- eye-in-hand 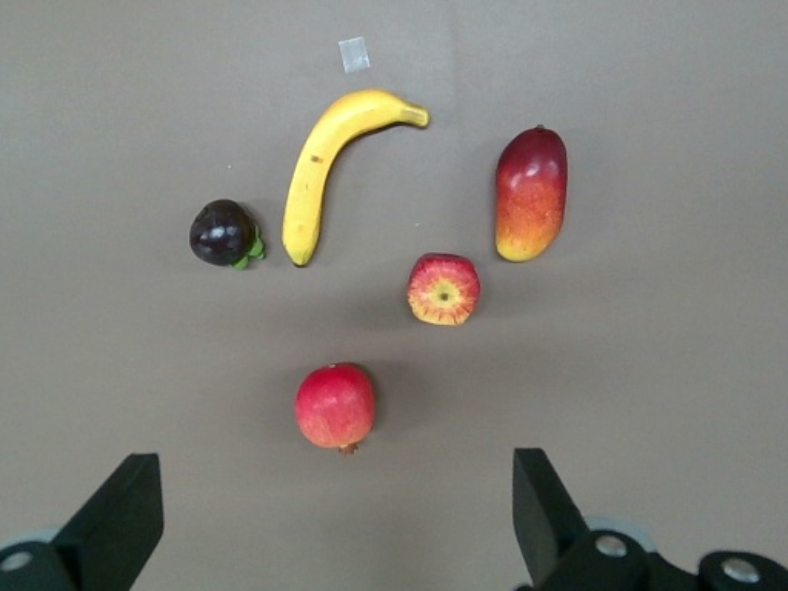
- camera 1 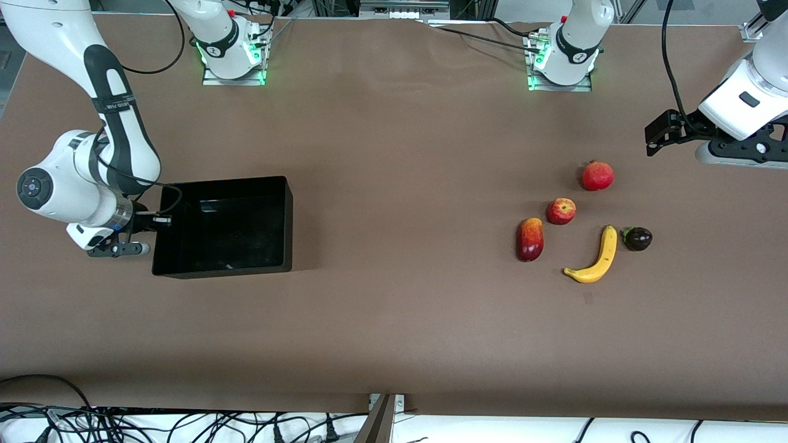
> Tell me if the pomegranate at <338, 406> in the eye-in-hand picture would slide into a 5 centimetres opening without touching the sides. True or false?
false
